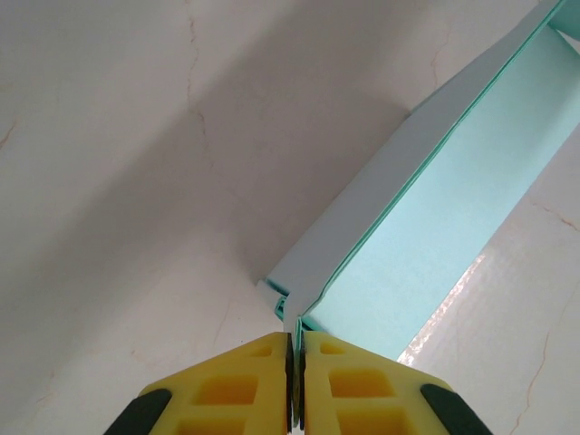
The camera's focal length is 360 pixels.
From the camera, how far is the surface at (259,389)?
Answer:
The camera is 64mm from the surface at (259,389).
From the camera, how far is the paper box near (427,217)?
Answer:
It's roughly 117mm from the lens.
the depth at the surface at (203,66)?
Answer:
Maybe 225mm.
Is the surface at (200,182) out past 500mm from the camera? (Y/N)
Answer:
N.
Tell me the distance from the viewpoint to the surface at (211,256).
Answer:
Roughly 211mm from the viewpoint.
